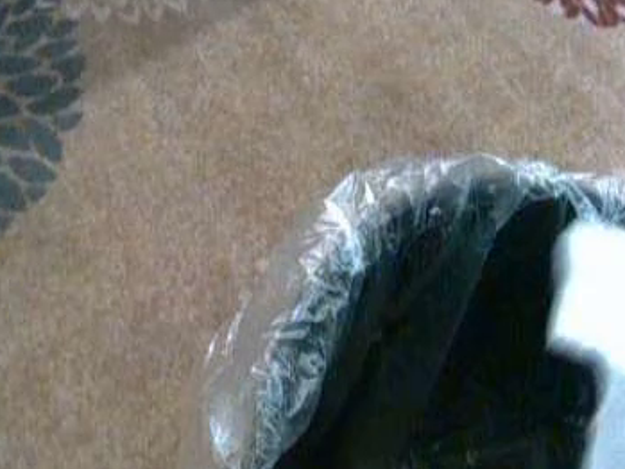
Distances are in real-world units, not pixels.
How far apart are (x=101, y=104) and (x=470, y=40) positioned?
1.594ft

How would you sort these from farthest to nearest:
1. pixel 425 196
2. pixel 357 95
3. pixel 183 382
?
pixel 357 95, pixel 183 382, pixel 425 196

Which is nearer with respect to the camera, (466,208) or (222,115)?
(466,208)

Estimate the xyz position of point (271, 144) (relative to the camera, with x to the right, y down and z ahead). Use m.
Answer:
(-0.049, -0.077, 0.669)

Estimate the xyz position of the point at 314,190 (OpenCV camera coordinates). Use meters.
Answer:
(-0.001, -0.036, 0.653)

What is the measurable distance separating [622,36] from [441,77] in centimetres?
29.6

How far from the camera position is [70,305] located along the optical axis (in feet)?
1.715

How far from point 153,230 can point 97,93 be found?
155 millimetres

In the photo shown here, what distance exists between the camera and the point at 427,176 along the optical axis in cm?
21.9

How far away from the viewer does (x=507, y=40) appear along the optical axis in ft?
2.767

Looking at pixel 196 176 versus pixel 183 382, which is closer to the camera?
pixel 183 382

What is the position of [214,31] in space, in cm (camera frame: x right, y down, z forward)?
(-12.5, -18.9, 72.7)

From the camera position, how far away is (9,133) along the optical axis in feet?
1.938

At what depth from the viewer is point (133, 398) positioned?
19.66 inches

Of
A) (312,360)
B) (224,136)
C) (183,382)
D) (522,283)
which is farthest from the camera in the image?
(224,136)

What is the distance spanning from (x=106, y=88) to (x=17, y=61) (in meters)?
0.107

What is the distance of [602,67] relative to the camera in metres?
0.864

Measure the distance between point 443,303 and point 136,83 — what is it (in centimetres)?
52.6

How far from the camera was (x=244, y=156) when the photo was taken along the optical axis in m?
0.652

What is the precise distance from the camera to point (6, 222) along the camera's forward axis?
21.38 inches

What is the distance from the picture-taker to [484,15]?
2.818ft

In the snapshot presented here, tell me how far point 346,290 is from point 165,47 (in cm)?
56.9

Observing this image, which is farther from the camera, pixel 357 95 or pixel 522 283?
pixel 357 95
